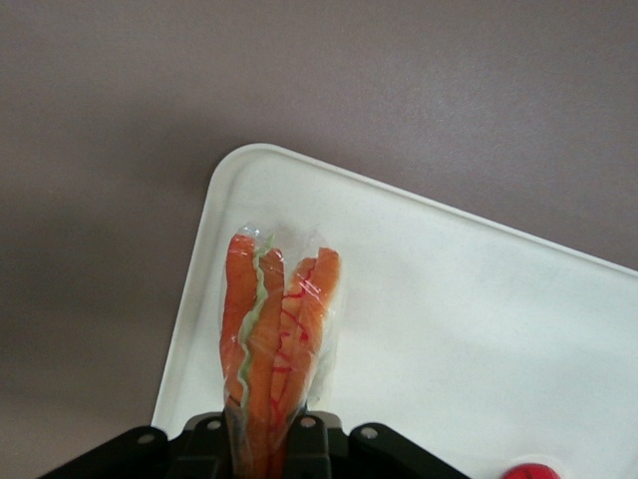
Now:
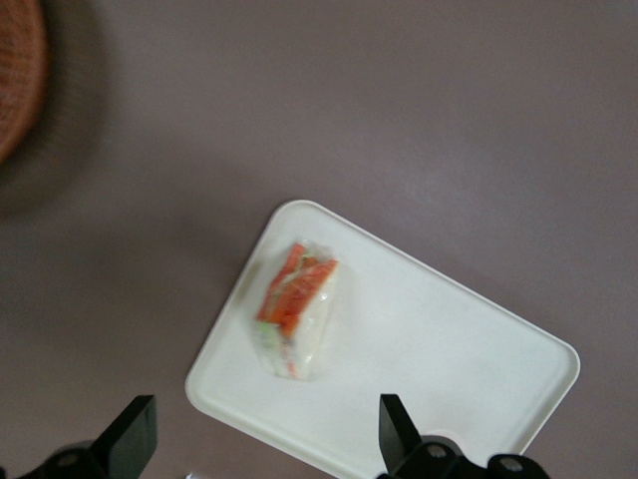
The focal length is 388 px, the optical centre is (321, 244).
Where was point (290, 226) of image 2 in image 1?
[243, 190]
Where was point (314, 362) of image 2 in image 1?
[324, 389]
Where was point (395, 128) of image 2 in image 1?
out of view
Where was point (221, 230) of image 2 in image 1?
[141, 216]
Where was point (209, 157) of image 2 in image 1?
[91, 101]
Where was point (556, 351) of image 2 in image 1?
out of view
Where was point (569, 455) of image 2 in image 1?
out of view
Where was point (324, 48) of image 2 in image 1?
out of view
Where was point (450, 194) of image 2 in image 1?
[504, 85]
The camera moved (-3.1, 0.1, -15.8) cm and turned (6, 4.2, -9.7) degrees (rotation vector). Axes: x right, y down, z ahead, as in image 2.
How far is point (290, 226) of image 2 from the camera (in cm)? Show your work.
Match in image 1: (243, 190)
Lens distortion: small
With the camera's turn undone = (243, 190) rotated by (-6, -4.2, 9.7) degrees = (221, 215)
Shift in x = 221 − 290 = -69 px
Pixels from centre = 221 − 321 = -100 px
Depth = (focal length × move right − pixels from centre × move ahead) / shift = (388 × (-3.1) − (-100) × (-15.8)) / (-69) = (-1202.8 − 1580) / (-69) = -2782.8 / (-69) = 40.3 cm
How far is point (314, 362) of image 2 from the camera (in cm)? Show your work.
Match in image 1: (324, 389)
Lens distortion: small
With the camera's turn undone = (324, 389) rotated by (-6, -4.2, 9.7) degrees = (266, 434)
Shift in y = 434 − 362 = 72 px
Pixels from centre = 434 − 244 = 190 px
Depth = (focal length × move down − pixels from centre × move ahead) / shift = (388 × 0.1 − 190 × (-15.8)) / 72 = (38.8 − (-3002)) / 72 = 3040.8 / 72 = 42.2 cm
